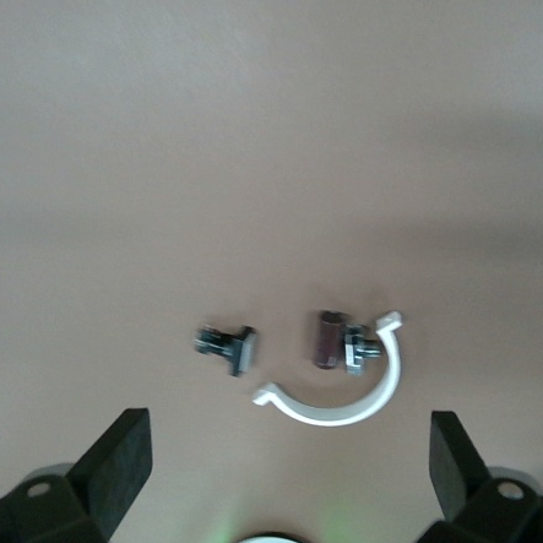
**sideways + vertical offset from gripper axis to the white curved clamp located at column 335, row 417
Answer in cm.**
right 2.8 centimeters, then down 16.5 centimeters

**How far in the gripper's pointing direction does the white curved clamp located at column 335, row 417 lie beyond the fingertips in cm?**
39.4 centimeters

